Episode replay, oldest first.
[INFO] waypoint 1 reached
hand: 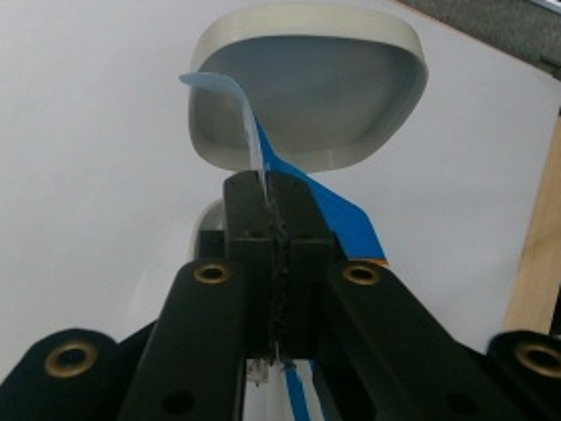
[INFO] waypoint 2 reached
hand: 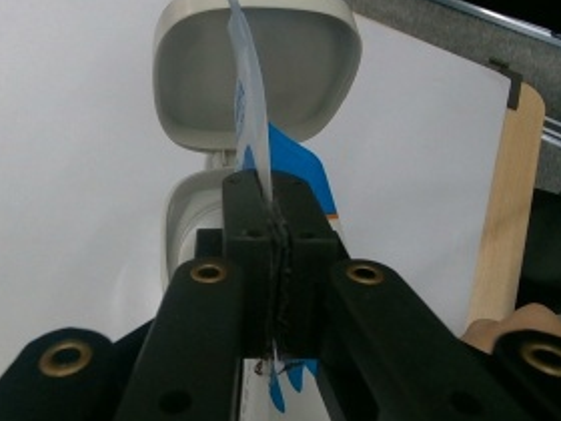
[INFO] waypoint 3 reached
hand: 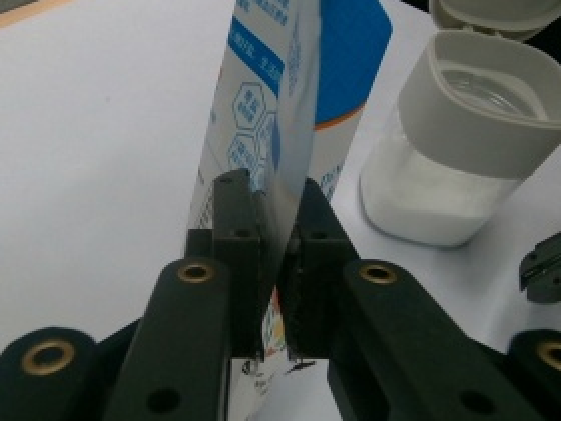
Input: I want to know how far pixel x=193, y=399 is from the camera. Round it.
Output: 5 cm
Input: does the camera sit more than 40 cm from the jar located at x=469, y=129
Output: No
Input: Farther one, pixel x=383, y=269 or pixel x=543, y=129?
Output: Pixel x=543, y=129
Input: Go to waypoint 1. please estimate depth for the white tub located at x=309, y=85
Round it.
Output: 14 cm
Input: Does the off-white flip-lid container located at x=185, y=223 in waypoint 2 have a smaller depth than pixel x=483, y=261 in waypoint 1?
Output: Yes
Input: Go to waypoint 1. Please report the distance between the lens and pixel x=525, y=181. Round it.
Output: 34 cm
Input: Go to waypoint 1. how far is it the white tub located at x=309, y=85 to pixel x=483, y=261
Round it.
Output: 22 cm
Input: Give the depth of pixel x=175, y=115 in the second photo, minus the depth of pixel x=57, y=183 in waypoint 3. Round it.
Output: -8 cm
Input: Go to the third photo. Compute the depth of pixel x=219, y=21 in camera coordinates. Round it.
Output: 41 cm
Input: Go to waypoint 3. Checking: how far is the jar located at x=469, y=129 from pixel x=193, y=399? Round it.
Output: 20 cm
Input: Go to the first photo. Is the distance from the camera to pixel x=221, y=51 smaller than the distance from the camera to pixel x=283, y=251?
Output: No
